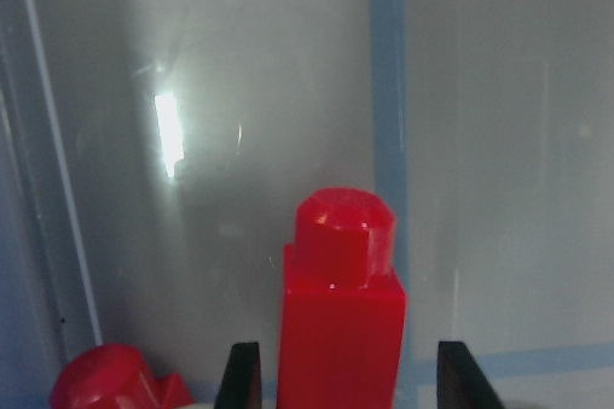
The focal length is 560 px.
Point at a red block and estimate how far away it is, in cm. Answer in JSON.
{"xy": [345, 297], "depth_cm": 13.5}
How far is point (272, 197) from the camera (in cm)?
16.7
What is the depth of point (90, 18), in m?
0.151
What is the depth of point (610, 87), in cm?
16.5
